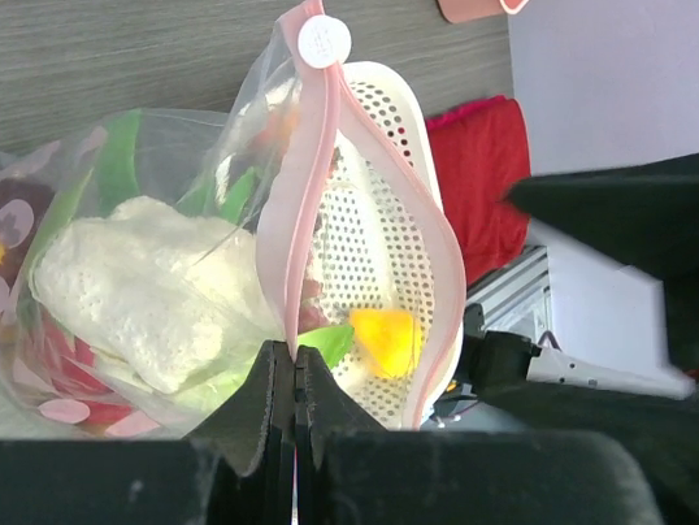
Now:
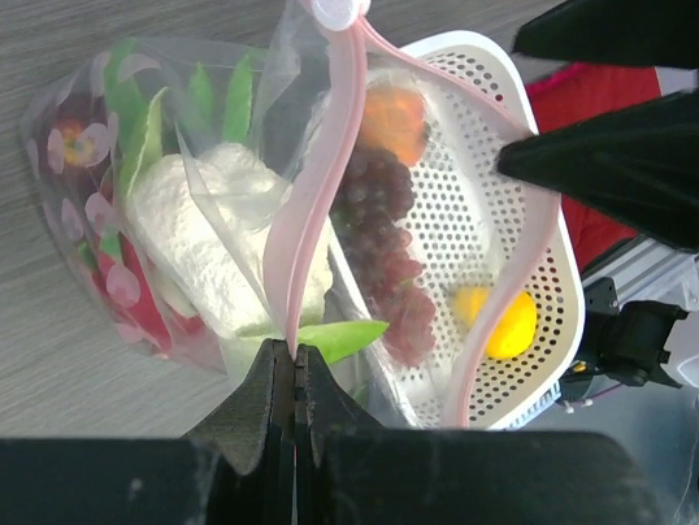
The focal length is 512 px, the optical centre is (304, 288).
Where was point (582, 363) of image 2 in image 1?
[454, 382]
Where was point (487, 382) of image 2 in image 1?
[374, 401]
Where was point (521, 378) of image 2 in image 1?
[404, 397]
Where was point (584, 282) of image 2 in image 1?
[464, 306]
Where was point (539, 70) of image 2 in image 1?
[432, 109]
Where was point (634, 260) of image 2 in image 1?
[497, 289]
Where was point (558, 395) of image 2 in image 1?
[431, 412]
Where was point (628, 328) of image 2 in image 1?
[497, 351]
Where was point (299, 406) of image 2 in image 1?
on the gripper
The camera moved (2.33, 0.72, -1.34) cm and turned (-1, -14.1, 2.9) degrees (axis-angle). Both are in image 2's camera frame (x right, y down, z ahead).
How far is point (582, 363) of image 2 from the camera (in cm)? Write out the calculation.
In image 1: (454, 382)
Lens distortion: small
Without the rotation = (454, 382) rotated by (1, 14.1, -2.9) degrees = (609, 371)
Shift in x = 609 − 582 = 27 px
Pixels from centre = 609 − 304 = 305 px
Depth = (focal length × move right − pixels from centre × move ahead) ÷ shift = (512 × 2.33 − 305 × (-1.34)) ÷ 27 = (1192.96 − (-408.7)) ÷ 27 = 1601.66 ÷ 27 = 59.3 cm
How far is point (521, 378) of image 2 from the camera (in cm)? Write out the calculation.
In image 1: (404, 397)
Lens distortion: small
Without the rotation = (404, 397) rotated by (1, 14.1, -2.9) degrees = (550, 388)
Shift in x = 550 − 521 = 29 px
Pixels from centre = 550 − 304 = 246 px
Depth = (focal length × move right − pixels from centre × move ahead) ÷ shift = (512 × 2.33 − 246 × (-1.34)) ÷ 29 = (1192.96 − (-329.64)) ÷ 29 = 1522.6 ÷ 29 = 52.5 cm
